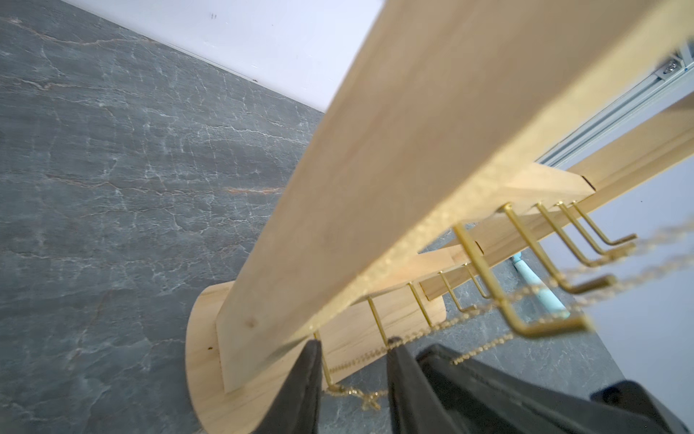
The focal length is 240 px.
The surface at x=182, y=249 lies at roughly 0.186 meters from the camera.
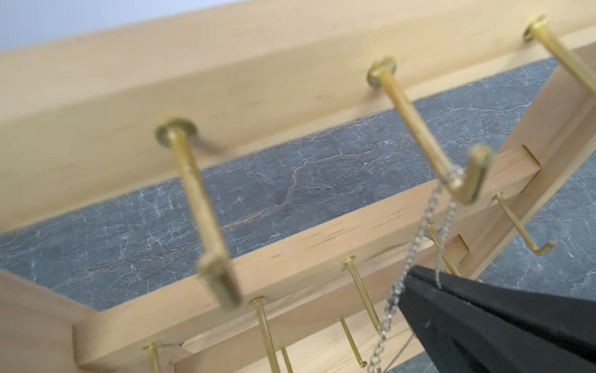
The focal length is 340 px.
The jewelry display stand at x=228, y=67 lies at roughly 0.058 meters from the camera.
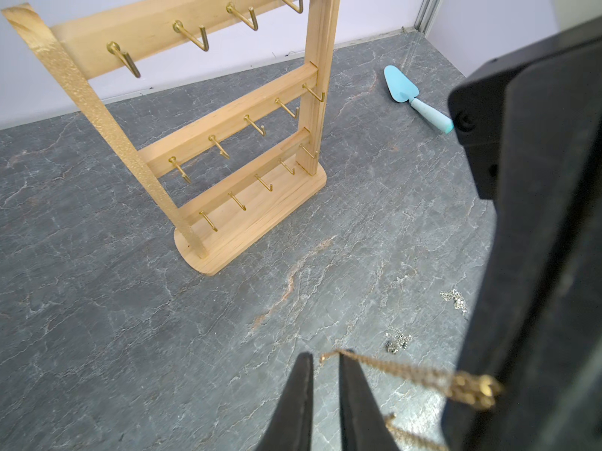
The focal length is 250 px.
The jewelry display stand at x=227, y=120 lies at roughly 0.248 meters from the camera.
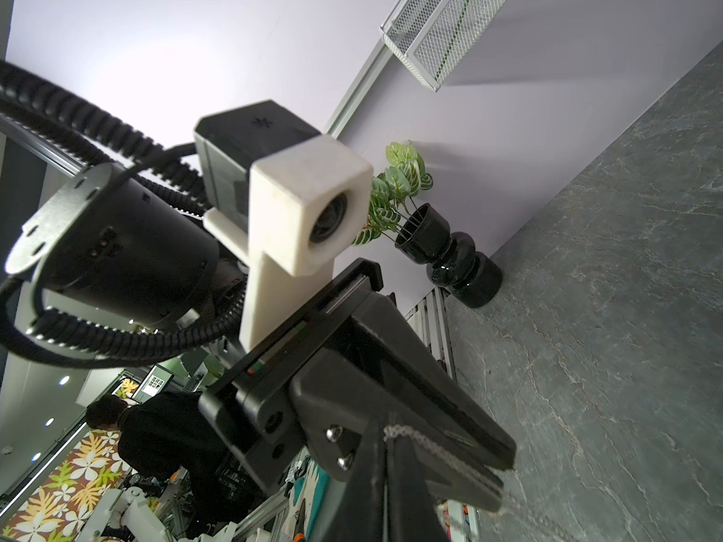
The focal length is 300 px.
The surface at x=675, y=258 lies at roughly 0.296 meters from the camera.
